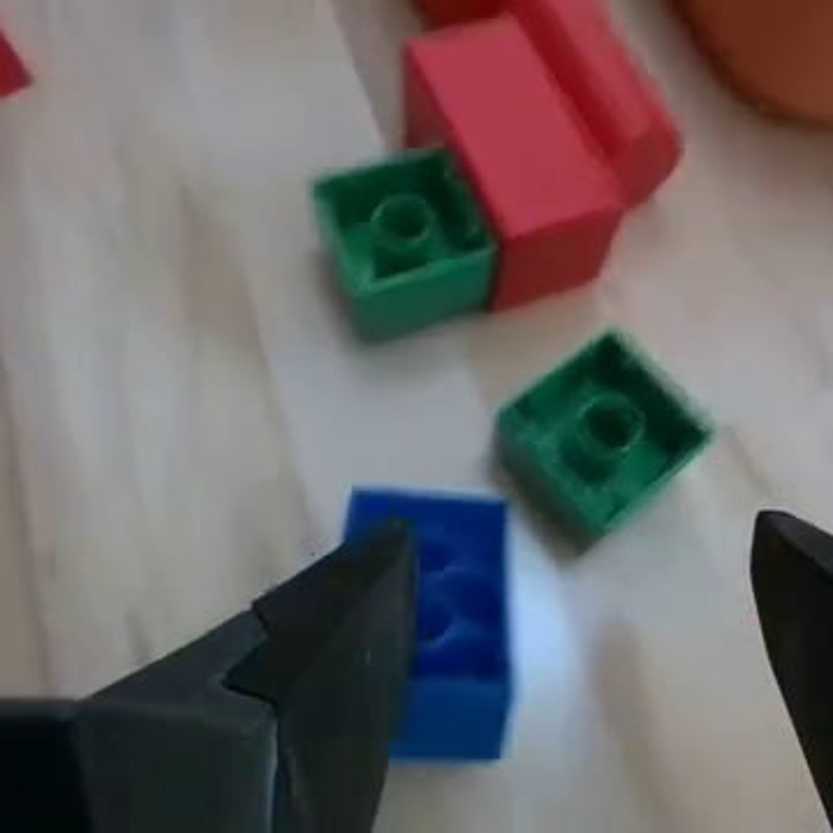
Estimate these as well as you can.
can u tell if the red block near (x=505, y=153) is left or right of gripper
Answer in a sentence.
Answer:
In the photo, the red block near (x=505, y=153) is found to the left of the gripper.
Give the along-axis distance from the fingertip plane to the small blue block near (x=443, y=623). Answer in a sentence.
Answer:
The approach-axis offset between the TCP and the small blue block near (x=443, y=623) is 12 millimeters.
Looking at the image, is the small blue block near (x=443, y=623) situated on the gripper's left or right? Answer in a sentence.
Answer:
With respect to the fingers, the small blue block near (x=443, y=623) is located on the left.
From the fingertips, how far forward (along the gripper axis) is the red block near (x=505, y=153)? Answer in a sentence.
Answer:
The gripper's remaining advance to be level with the red block near (x=505, y=153) is 81 millimeters.
Does the robot need to move its hand up or down, as its camera sees things, to point at the small blue block near (x=443, y=623)? Answer in a sentence.
Answer:
Judging by the wrist camera, the tool tip reaches alignment with the small blue block near (x=443, y=623) by moving down.
